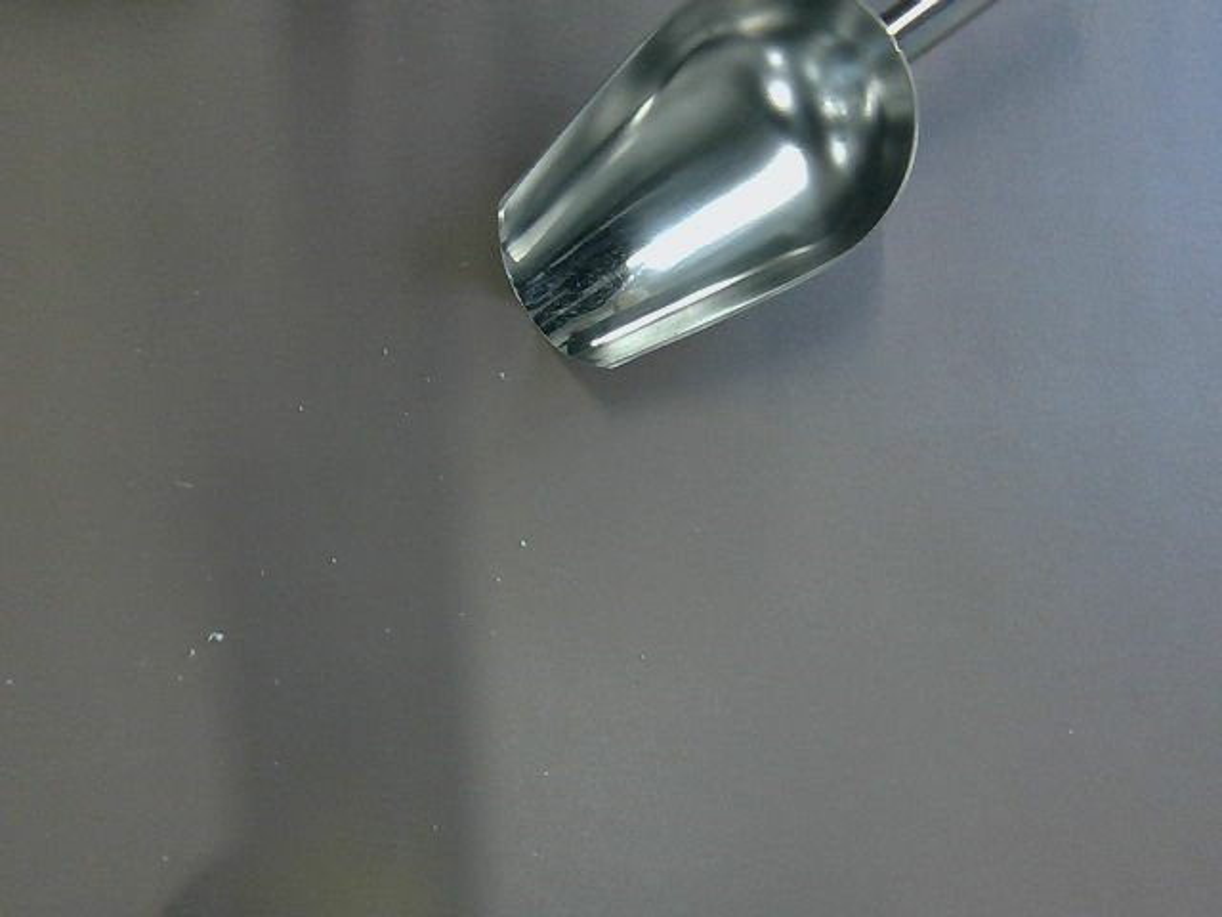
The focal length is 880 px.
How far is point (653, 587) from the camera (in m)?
0.332
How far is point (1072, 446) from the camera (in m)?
0.333
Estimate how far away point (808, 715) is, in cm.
33.4
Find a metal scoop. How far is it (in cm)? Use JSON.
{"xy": [707, 180], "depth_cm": 30.4}
